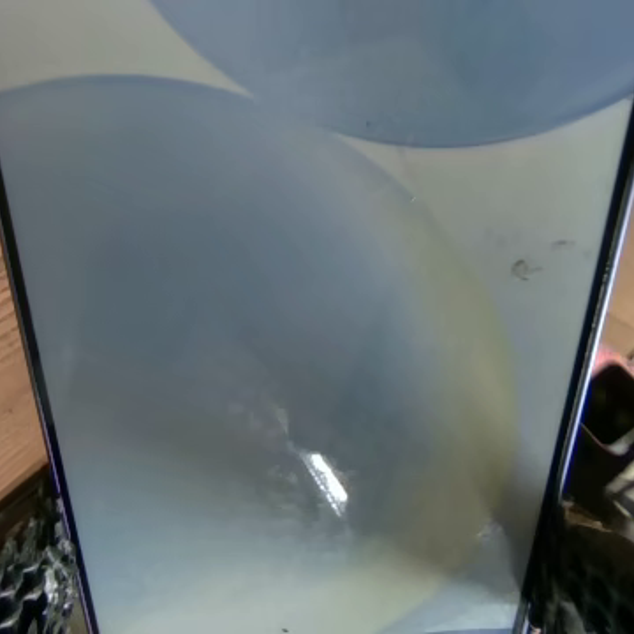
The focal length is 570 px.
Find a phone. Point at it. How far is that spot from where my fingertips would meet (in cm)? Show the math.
Where the fingertips would meet: pixel (305, 520), depth ≈ 9.5 cm
Phone: pixel (312, 182), depth ≈ 6.7 cm
Forward = object depth - fingertip depth = 6.7 - 9.5 = -2.8 cm
Right of the fingertips ≈ 0.1 cm
Down from the fingertips ≈ -5.0 cm
Straight-line distance = √(forward² + right² + down²) = √((-2.8)² + 0.1² + (-5.0)²) = 5.7 cm
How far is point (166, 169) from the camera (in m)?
0.067
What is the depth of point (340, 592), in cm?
9.5
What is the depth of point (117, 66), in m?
0.063
